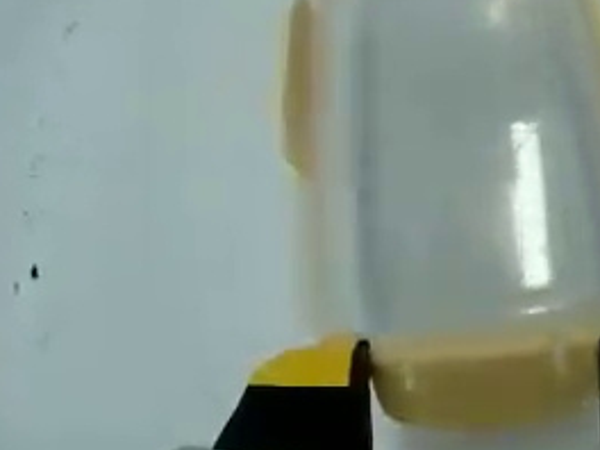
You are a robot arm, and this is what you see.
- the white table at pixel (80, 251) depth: 30.8 centimetres
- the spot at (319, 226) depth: 23.0 centimetres
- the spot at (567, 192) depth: 17.3 centimetres
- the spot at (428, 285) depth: 20.0 centimetres
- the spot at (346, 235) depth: 22.2 centimetres
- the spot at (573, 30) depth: 17.7 centimetres
